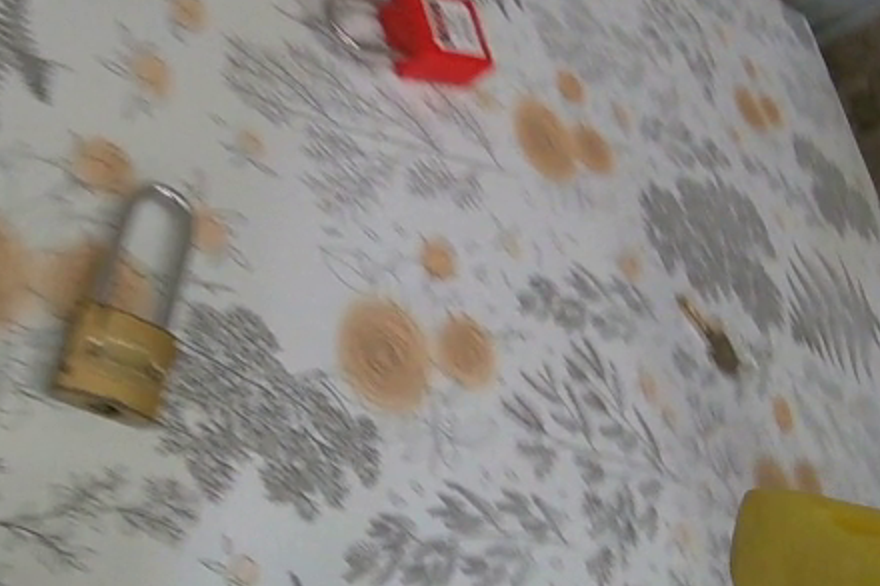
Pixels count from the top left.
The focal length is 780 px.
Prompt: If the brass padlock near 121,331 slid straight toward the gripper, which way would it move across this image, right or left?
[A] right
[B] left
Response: A

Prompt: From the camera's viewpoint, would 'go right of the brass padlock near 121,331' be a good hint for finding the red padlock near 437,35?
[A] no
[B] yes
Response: B

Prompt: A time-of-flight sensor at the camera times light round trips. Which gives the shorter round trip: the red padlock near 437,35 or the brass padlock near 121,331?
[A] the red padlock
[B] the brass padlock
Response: B

